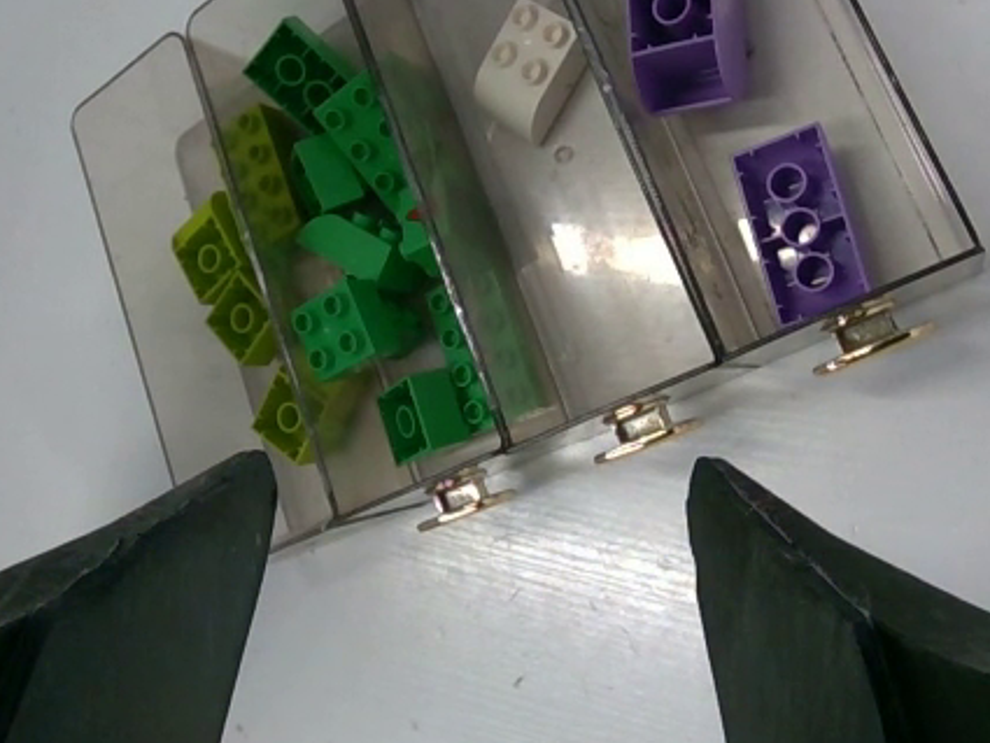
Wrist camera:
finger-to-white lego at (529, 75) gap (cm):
24.6
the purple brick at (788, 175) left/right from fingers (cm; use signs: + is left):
-10.0
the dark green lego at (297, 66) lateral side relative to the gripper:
left
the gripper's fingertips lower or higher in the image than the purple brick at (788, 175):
lower
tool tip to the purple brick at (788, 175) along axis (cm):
17.2
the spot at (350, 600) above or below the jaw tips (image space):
below
